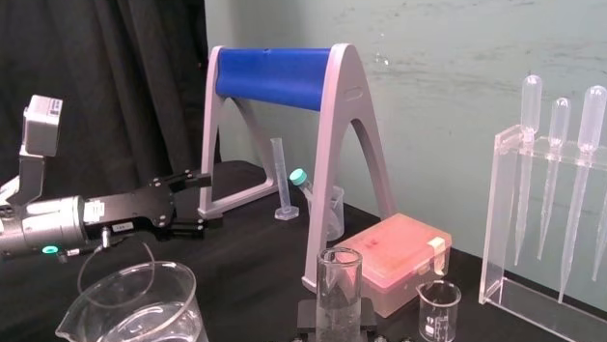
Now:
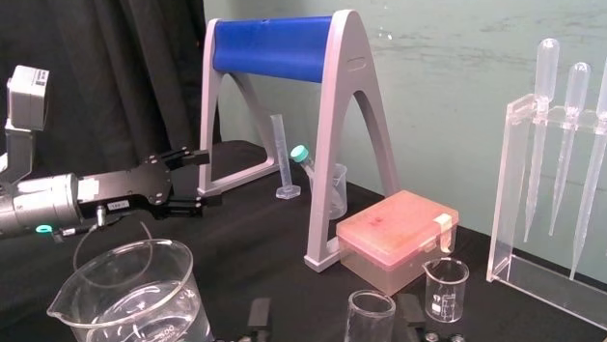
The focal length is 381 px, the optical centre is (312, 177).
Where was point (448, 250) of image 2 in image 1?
[441, 273]
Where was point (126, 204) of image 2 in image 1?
[131, 226]
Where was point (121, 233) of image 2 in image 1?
[121, 253]
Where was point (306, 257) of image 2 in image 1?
[304, 278]
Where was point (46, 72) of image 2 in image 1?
[60, 102]
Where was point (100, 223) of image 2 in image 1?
[105, 245]
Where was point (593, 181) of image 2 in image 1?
[576, 208]
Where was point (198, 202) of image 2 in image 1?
[200, 224]
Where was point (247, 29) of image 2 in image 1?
[249, 57]
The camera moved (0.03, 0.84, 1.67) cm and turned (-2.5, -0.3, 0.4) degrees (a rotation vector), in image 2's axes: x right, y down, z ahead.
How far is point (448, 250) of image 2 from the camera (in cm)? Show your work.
In image 1: (441, 273)
Lens distortion: small
Without the rotation = (441, 273) rotated by (2.5, 0.3, -0.4) degrees = (443, 255)
Parallax in x = 443 - 448 = -5 px, too small to triangulate
Estimated depth ≈ 43.2 cm
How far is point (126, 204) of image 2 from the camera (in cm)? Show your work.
In image 1: (131, 226)
Lens distortion: small
Without the rotation = (131, 226) rotated by (2.5, 0.3, -0.4) degrees = (135, 210)
Parallax in x = 135 - 126 = 9 px, too small to triangulate
Estimated depth ≈ 41.5 cm
